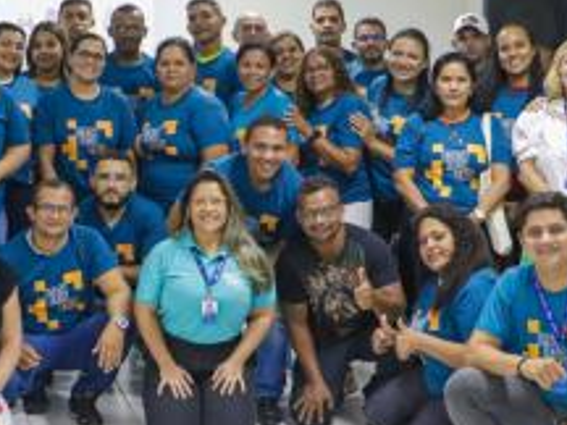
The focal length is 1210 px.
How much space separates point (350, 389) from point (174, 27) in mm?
4433

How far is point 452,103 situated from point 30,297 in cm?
179

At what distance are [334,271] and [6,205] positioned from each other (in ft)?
4.61

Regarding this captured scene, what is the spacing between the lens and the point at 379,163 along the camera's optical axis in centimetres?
520

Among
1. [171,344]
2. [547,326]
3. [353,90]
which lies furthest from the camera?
[353,90]

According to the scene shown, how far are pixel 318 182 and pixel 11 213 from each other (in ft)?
4.46

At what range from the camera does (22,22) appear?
8.41 m

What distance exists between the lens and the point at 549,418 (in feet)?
11.8

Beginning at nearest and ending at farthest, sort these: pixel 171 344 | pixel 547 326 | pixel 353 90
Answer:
pixel 547 326 → pixel 171 344 → pixel 353 90

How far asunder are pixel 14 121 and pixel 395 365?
5.54ft

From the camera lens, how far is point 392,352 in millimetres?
4491

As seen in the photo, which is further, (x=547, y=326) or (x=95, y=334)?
(x=95, y=334)

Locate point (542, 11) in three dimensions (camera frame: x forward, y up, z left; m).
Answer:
(7.63, 1.21, -1.54)

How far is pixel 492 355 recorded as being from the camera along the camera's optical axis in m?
3.59

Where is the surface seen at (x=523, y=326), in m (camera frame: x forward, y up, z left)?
(3.66, -0.33, -0.69)

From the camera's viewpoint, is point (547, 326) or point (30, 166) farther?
point (30, 166)

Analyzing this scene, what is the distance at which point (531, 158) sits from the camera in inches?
186

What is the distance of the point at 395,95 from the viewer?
17.5 ft

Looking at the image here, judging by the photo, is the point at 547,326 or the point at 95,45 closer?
the point at 547,326

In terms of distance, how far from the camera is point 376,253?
15.1 ft

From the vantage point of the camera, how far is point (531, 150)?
4722mm

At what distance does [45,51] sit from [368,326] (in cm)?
176

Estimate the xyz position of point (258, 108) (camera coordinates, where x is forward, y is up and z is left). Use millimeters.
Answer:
(5146, 437, 109)
